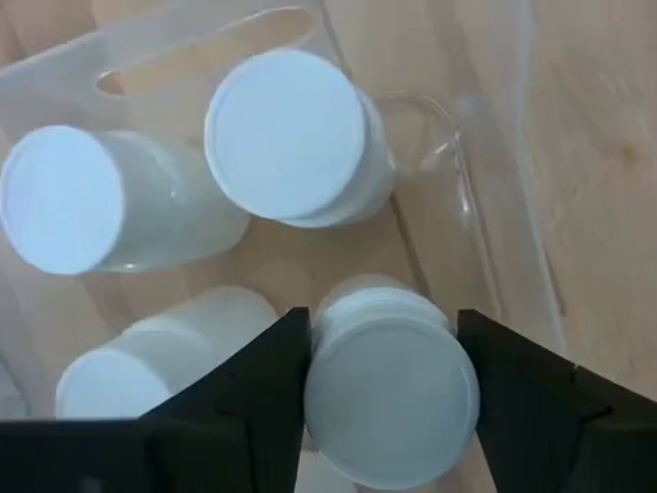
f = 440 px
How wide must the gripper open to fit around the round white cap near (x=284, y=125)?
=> around 3.4 centimetres
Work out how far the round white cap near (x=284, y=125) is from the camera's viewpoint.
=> around 9.1 centimetres
